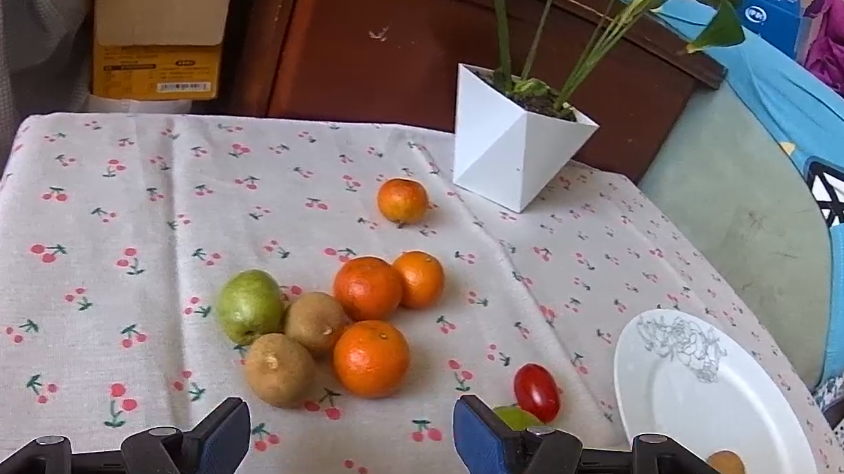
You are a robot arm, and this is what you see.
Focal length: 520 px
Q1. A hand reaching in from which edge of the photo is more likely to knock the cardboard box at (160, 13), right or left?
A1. left

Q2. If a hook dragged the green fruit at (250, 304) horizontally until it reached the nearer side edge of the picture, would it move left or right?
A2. left

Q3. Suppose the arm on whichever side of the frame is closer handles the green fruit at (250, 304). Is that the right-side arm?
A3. no

